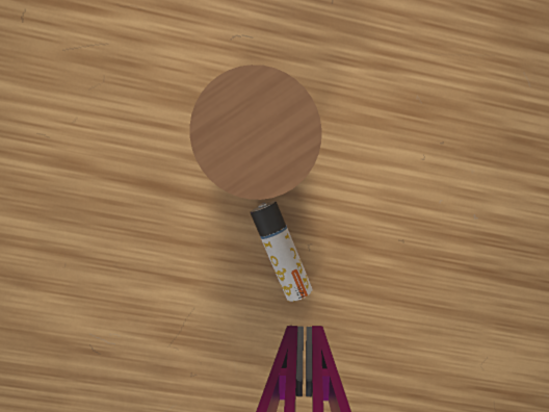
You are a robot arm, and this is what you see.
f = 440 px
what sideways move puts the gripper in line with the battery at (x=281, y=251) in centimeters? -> 1.2 cm to the left
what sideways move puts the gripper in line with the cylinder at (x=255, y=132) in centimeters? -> 1.8 cm to the left
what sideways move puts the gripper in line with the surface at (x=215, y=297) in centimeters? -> 4.8 cm to the left
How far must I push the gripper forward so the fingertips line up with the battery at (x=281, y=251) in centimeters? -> 7.6 cm
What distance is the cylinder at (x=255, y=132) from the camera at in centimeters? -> 15.3 cm
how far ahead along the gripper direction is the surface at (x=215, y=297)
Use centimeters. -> 7.9 cm
